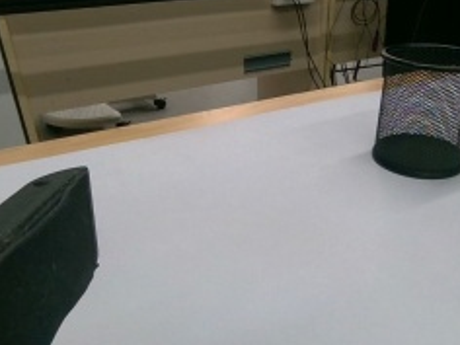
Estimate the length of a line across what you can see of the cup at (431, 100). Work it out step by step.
Physical size ≈ 12.3 cm
Endpoints: (424, 178), (437, 46)
Size in pixels = √((437 − 424)² + (178 − 46)²) = 133 px
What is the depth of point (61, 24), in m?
1.309
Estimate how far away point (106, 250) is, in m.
0.287
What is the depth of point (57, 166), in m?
0.402
